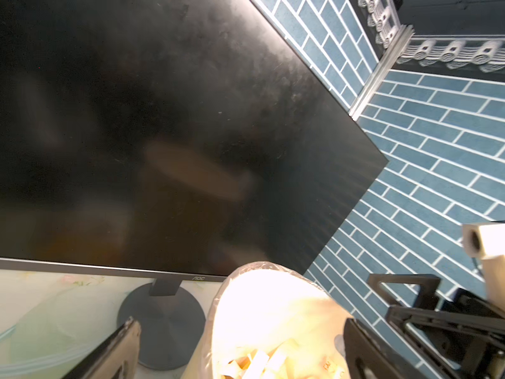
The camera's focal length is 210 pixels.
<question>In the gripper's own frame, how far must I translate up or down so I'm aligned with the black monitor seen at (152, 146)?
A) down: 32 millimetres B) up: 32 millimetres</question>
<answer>B)</answer>
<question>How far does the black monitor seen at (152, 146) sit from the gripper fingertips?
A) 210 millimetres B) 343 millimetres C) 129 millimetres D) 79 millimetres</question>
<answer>A)</answer>
